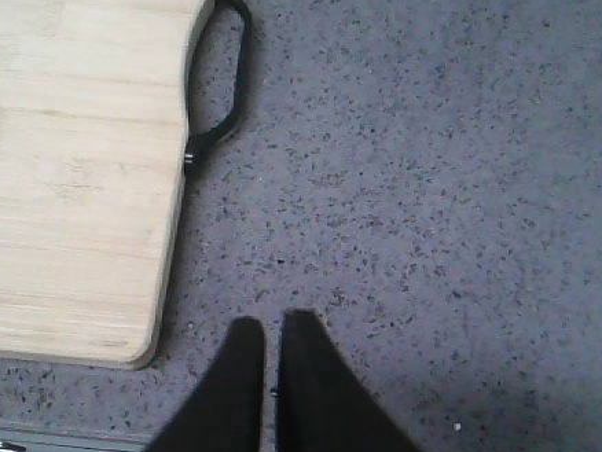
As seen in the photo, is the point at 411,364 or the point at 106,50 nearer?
the point at 411,364

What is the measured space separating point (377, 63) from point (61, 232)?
0.166m

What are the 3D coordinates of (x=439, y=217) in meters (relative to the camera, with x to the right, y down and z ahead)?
(0.060, -0.004, 0.295)

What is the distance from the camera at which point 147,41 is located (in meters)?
0.301

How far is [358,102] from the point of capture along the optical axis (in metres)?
0.315

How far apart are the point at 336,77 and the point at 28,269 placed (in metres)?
0.162

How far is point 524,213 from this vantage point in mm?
298

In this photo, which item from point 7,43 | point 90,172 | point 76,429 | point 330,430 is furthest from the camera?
point 7,43

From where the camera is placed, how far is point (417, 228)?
29.2 cm

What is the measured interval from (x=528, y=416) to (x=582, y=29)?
0.635ft

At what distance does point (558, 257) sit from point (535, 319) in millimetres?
30

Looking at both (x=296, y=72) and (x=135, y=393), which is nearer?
(x=135, y=393)

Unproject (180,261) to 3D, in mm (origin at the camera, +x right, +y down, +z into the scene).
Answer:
(-50, 15, 281)

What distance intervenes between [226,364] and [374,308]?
0.186m

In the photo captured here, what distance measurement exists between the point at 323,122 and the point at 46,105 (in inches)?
4.84

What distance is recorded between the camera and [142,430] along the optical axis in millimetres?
253

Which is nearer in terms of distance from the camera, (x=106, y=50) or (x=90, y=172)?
(x=90, y=172)

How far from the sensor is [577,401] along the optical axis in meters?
0.269

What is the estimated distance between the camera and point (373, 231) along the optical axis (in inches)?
11.43

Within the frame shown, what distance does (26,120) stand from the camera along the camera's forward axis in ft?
0.925

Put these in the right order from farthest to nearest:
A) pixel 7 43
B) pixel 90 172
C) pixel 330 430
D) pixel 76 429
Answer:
pixel 7 43
pixel 90 172
pixel 76 429
pixel 330 430

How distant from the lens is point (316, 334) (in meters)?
0.107

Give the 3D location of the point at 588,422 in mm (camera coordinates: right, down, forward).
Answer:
(109, 74, 266)
